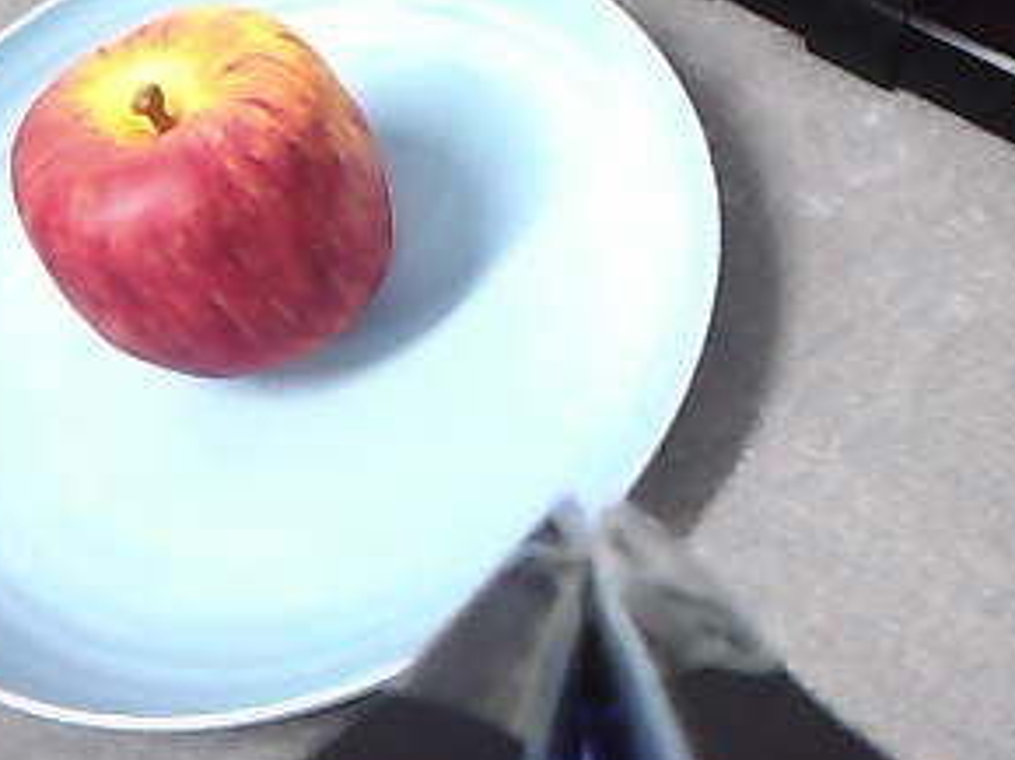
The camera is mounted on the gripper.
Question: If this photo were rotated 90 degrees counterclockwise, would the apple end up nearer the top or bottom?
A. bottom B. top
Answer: A

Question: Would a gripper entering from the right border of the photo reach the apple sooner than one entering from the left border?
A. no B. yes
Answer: A

